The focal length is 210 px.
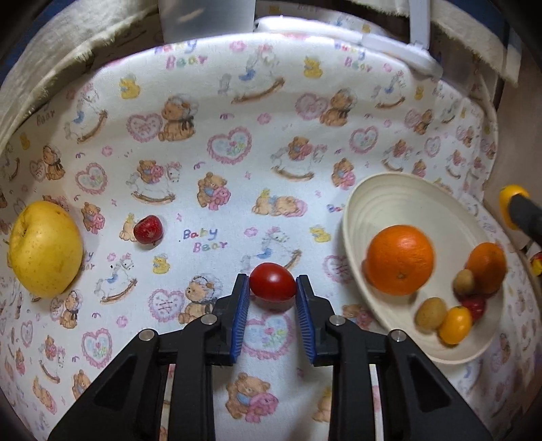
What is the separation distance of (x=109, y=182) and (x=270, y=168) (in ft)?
0.489

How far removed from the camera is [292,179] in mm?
194

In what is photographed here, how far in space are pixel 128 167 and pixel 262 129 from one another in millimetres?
117

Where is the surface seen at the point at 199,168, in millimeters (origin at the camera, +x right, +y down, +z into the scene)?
(-60, -49, 165)

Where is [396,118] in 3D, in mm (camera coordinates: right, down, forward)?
(134, -114, 169)

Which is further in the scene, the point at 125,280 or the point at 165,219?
the point at 165,219

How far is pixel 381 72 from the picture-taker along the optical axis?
127 millimetres

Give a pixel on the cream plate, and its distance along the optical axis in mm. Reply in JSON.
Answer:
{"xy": [379, 203], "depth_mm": 184}

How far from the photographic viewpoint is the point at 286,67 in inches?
4.60

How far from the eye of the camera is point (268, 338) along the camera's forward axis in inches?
4.59

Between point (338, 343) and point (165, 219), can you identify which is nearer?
point (338, 343)

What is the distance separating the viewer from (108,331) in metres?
0.106

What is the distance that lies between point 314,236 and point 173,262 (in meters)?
0.116

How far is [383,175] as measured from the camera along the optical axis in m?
0.187

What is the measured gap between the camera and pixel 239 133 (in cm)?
15.2

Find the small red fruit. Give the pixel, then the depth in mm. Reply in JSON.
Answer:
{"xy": [147, 229], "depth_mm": 145}

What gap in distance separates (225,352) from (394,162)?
25.7 cm

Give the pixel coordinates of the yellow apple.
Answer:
[45,248]

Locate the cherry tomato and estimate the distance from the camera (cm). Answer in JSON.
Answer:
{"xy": [273, 282], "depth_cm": 11.6}

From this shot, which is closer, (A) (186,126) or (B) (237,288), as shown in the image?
(B) (237,288)

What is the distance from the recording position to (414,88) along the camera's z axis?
140 millimetres
